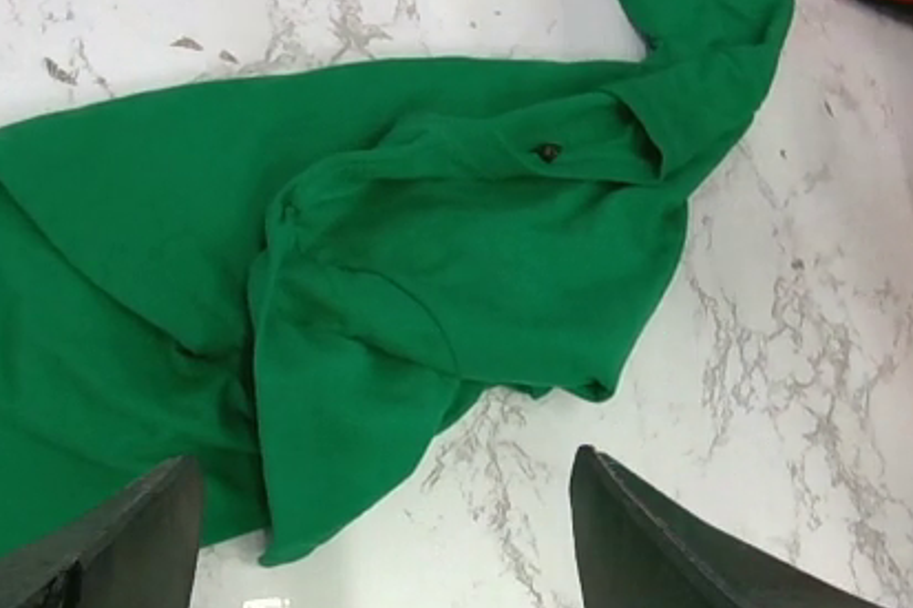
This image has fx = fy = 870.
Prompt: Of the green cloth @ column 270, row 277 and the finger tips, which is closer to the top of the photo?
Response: The green cloth @ column 270, row 277.

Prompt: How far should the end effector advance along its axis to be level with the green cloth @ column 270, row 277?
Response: 17.1 cm.

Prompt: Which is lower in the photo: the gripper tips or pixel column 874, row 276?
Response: The gripper tips.

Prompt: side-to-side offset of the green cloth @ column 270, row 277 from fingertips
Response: Left 4.7 cm.

